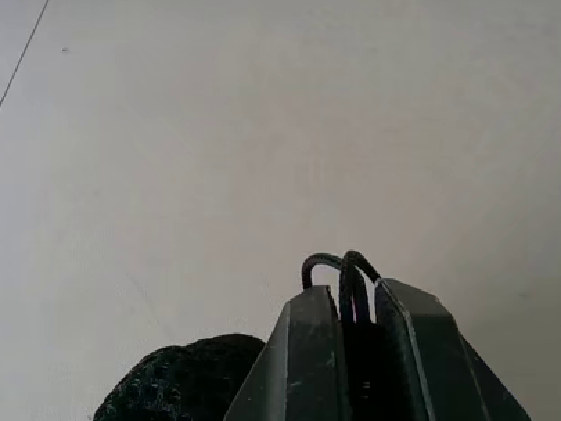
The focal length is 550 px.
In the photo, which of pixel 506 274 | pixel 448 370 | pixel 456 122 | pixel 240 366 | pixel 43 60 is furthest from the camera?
pixel 43 60

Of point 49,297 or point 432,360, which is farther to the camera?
point 49,297

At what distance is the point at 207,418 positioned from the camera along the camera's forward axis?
0.082 meters

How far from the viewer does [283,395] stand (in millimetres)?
64

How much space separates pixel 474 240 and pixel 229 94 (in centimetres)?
9.6

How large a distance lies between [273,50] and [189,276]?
0.091 meters

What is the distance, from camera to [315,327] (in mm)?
75

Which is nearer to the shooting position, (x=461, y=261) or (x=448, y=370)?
(x=448, y=370)

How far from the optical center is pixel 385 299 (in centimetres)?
8.1

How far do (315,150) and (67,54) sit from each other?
114 mm

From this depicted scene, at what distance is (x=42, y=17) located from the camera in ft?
0.772

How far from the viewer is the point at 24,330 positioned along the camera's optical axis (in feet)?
0.497

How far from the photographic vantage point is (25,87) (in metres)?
0.211

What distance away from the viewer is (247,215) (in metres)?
0.159

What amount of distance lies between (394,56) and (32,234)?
0.429 ft

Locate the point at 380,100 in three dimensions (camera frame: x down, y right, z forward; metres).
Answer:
(-0.035, 0.032, 0.176)

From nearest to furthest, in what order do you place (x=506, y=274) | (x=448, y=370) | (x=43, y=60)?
(x=448, y=370)
(x=506, y=274)
(x=43, y=60)

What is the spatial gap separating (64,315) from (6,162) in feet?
0.228

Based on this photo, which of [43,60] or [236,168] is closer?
[236,168]

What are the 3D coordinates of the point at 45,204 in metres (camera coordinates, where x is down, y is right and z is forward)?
(-0.002, -0.076, 0.177)

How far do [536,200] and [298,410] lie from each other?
109 millimetres

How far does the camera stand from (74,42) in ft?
0.727

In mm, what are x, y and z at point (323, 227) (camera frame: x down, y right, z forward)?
(5, 12, 152)
